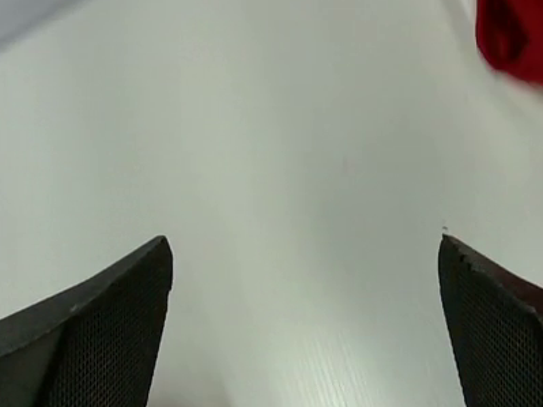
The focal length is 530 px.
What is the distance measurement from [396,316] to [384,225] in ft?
0.22

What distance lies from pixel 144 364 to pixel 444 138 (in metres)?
0.31

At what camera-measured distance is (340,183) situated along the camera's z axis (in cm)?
41.5

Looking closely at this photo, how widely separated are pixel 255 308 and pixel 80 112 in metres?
0.27

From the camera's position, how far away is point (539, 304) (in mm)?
93

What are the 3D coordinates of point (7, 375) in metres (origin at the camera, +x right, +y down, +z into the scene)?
(-0.034, 0.022, 0.071)

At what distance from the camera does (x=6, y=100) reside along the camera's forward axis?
0.58m

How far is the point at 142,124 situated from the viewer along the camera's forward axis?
501mm

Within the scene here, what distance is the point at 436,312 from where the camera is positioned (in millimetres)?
376

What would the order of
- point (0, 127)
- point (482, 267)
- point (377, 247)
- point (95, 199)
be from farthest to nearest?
point (0, 127) > point (95, 199) > point (377, 247) > point (482, 267)

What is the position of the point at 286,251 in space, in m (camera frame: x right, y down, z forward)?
(0.012, 0.038, 0.428)

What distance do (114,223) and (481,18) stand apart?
35.8cm

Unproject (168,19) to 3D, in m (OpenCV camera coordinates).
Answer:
(-0.098, -0.175, 0.505)

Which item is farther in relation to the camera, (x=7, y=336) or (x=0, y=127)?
(x=0, y=127)

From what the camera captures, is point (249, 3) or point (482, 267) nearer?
point (482, 267)

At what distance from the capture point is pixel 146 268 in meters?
0.13

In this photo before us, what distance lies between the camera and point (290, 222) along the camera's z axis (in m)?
0.43

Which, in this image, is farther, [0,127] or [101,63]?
[0,127]

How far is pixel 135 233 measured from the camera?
490 millimetres

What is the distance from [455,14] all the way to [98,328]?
377 mm

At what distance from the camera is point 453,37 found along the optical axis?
39.0 cm

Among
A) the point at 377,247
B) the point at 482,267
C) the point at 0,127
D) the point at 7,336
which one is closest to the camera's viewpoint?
the point at 7,336

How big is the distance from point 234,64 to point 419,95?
16.7cm
